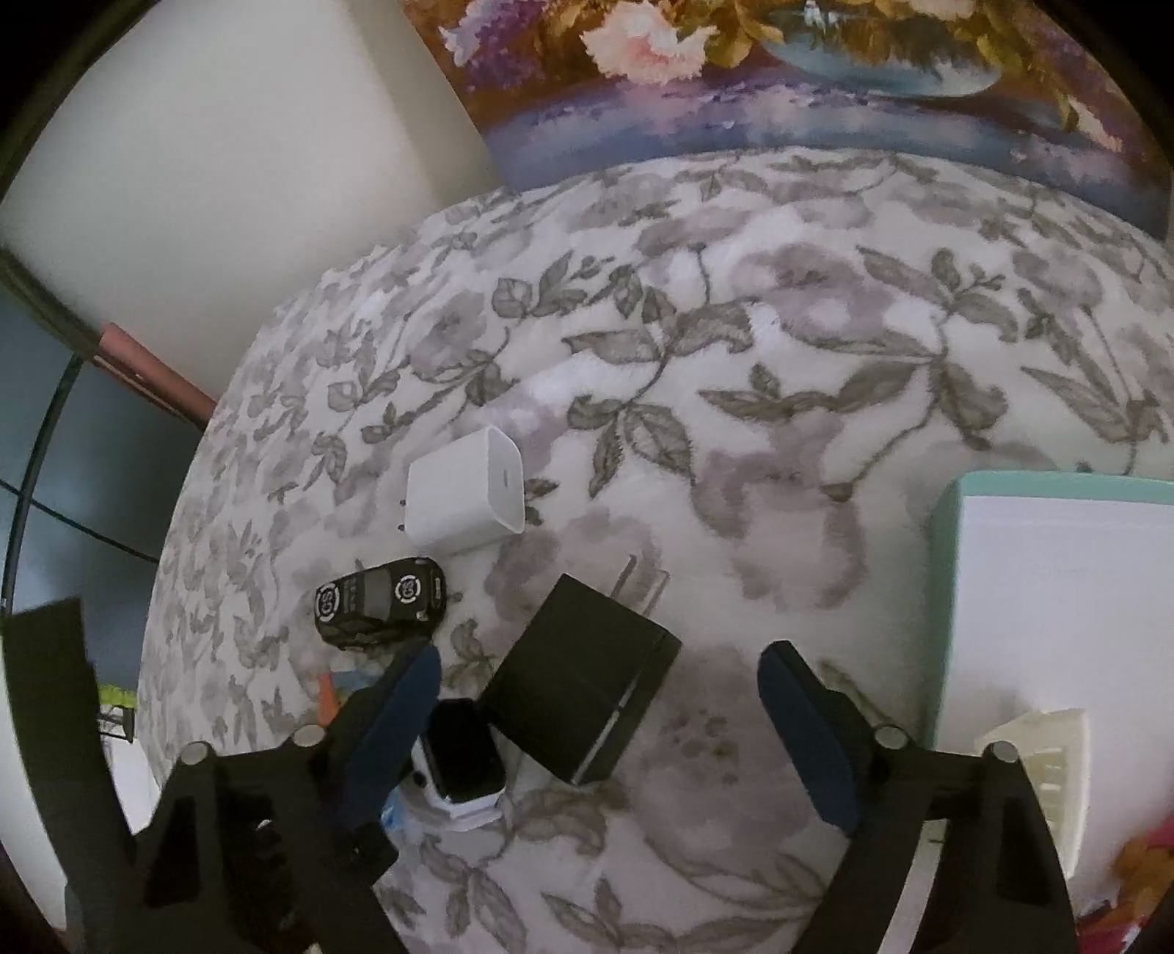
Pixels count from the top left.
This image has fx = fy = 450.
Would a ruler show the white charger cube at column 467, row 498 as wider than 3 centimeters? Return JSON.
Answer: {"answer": true}
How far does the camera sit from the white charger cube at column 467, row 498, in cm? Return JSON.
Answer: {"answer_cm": 16.0}
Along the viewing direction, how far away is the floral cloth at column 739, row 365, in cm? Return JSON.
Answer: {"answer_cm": 16.2}
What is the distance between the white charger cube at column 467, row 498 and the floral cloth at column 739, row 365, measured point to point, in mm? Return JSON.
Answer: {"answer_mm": 115}
